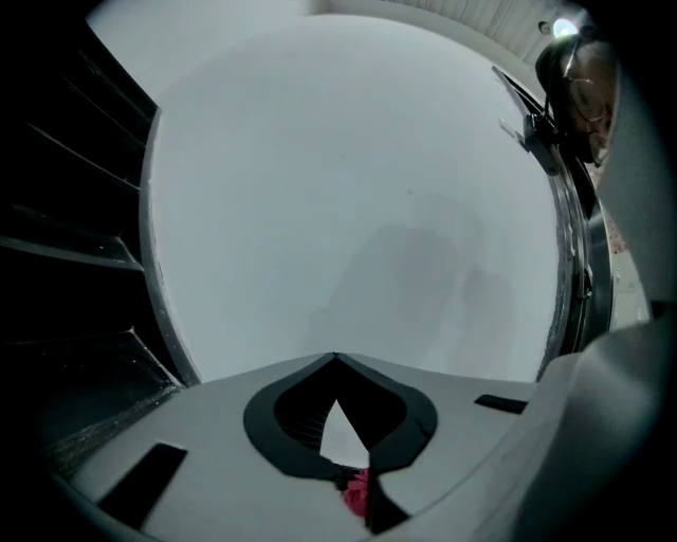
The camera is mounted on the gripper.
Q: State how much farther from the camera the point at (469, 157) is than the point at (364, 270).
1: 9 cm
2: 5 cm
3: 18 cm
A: 2
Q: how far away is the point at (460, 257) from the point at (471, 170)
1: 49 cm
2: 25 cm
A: 2
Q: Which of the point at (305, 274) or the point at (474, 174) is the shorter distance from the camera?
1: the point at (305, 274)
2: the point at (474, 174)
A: 1
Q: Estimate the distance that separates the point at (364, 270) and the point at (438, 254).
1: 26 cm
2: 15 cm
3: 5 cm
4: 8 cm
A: 2
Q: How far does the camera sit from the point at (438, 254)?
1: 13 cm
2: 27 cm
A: 2
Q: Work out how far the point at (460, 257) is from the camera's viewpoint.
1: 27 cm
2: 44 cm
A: 1
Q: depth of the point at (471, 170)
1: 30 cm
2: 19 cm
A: 1
